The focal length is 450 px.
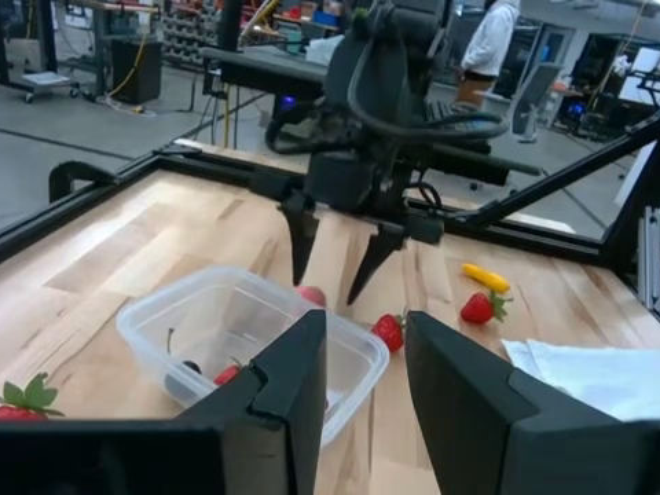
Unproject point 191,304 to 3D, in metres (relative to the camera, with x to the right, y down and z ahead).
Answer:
(-0.109, 0.045, 0.349)

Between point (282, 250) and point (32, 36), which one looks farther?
point (32, 36)

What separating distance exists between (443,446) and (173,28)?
13.383 ft

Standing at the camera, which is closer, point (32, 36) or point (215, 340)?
point (215, 340)

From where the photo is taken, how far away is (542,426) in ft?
0.180

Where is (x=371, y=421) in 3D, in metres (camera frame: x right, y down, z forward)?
(0.032, 0.131, 0.334)

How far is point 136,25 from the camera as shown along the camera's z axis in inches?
137.44

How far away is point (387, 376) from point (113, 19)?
3.903 metres

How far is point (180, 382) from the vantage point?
27.0 cm

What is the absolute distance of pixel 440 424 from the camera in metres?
0.081

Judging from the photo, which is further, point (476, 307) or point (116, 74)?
point (116, 74)

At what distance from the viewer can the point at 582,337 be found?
1.669 ft

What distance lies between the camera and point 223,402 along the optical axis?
0.062 metres

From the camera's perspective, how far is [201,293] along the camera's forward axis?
358 mm

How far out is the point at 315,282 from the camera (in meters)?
0.480

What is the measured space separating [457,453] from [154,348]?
0.817 feet

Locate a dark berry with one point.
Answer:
(193, 366)

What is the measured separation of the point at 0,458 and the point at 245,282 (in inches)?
13.36
